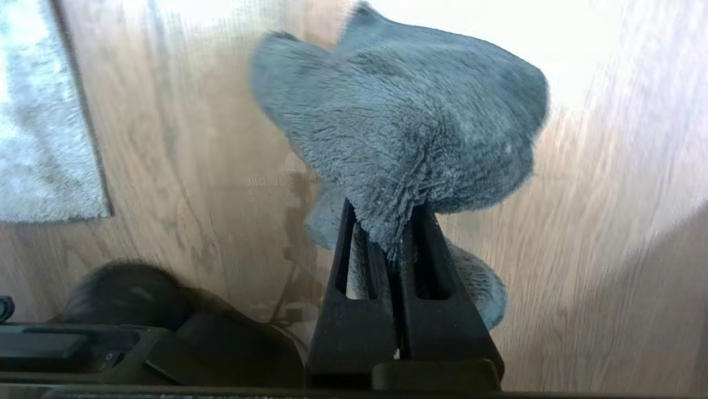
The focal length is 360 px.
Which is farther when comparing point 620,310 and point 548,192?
point 620,310

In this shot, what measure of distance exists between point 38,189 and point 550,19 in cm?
68.8

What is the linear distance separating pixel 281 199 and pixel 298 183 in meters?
0.034

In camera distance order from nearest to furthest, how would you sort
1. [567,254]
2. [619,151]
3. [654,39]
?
[654,39] < [619,151] < [567,254]

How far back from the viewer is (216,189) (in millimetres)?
495

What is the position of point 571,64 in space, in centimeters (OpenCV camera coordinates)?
(26.6, -16.2, 43.0)

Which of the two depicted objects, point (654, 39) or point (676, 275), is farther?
point (676, 275)

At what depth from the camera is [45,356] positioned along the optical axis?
329 millimetres

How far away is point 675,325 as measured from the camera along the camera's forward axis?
56.0 centimetres

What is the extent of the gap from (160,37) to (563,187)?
55.6 cm

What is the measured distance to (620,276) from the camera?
20.98 inches

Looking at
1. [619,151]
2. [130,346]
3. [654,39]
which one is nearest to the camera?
[130,346]

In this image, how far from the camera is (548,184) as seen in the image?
1.582 feet

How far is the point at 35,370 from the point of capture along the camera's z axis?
329 mm

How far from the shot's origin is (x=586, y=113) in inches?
17.72

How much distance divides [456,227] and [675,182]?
0.303 metres

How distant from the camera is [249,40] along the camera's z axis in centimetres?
42.8

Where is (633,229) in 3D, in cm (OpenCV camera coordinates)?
(40.3, 4.7, 50.5)

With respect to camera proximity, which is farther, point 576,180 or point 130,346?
point 576,180

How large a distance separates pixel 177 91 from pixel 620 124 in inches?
22.50

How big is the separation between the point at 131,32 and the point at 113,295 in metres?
0.333

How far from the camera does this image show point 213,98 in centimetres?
45.2

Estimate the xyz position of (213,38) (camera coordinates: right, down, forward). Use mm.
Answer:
(-169, -191, 428)
